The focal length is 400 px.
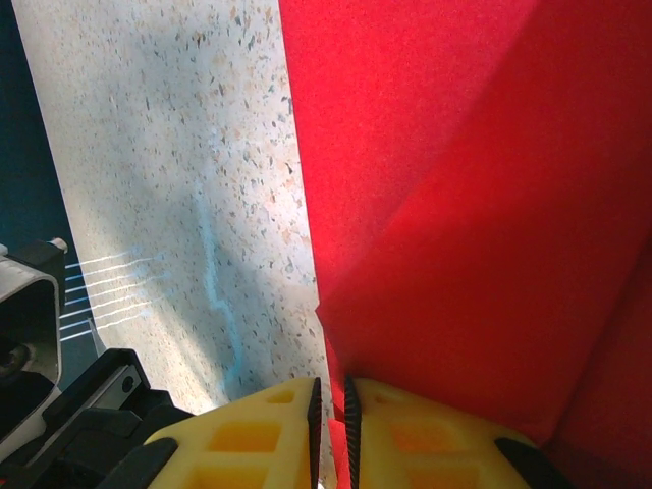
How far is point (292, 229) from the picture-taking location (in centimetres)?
10.8

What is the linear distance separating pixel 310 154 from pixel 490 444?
6.6 cm

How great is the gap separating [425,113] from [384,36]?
1.6 centimetres

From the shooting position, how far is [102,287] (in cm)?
42.0

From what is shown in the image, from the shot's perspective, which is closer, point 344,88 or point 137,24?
point 344,88

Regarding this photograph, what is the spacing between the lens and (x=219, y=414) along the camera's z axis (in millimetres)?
71

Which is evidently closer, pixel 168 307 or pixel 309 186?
pixel 309 186

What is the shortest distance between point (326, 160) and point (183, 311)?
0.488 feet

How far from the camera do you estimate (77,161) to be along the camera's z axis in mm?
347

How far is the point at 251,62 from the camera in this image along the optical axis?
104mm

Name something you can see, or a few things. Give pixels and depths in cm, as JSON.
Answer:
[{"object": "paper", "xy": [469, 224], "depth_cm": 6.1}]

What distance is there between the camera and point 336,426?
106mm

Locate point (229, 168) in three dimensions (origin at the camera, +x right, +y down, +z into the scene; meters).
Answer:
(-0.031, -0.025, 0.127)

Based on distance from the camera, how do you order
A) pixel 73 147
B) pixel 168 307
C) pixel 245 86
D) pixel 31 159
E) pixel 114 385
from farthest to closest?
pixel 31 159
pixel 73 147
pixel 168 307
pixel 114 385
pixel 245 86

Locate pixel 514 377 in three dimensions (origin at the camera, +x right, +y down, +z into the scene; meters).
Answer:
(0.029, 0.020, 0.062)

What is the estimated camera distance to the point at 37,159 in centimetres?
50.0

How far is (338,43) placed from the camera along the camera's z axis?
0.075 meters

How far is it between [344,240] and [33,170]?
1.867 ft
